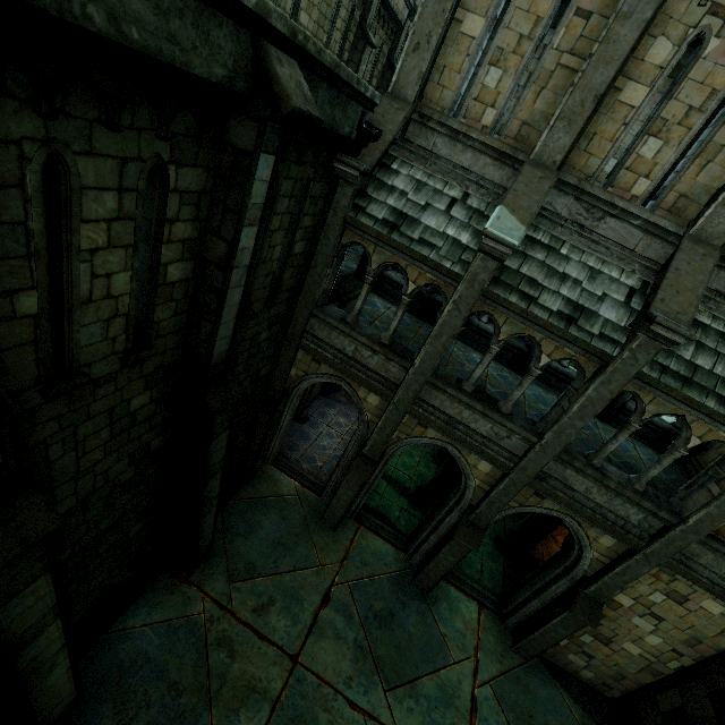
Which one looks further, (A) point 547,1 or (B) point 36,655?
(A) point 547,1

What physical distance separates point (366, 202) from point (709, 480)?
9.12 metres

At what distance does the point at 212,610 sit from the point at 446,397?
724 cm

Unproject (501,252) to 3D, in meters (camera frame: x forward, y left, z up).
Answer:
(6.59, -2.52, 2.01)

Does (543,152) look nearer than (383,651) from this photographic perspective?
Yes

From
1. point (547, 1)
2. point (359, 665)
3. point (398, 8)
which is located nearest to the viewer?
point (547, 1)

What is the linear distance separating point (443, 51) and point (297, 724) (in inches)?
541

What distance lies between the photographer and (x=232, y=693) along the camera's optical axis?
7.26 m

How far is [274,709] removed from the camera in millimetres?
7316

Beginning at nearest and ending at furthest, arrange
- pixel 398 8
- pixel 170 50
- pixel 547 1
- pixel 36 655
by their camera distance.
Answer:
pixel 170 50
pixel 36 655
pixel 547 1
pixel 398 8

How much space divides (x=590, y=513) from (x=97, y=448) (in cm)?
963

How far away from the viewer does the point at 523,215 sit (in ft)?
22.3

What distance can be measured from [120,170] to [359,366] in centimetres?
629

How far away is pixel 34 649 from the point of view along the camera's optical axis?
4.70 meters

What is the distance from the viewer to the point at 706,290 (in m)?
7.03

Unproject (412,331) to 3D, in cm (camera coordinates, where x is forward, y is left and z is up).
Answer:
(1257, -175, 108)

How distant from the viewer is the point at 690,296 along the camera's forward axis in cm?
638

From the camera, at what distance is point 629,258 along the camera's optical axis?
7223mm

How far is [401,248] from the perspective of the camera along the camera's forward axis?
755cm

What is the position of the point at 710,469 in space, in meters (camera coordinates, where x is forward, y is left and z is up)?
(7.57, -7.28, -2.24)

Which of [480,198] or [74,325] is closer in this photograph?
[74,325]

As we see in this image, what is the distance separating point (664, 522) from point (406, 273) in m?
7.71

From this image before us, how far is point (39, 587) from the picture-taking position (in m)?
4.30
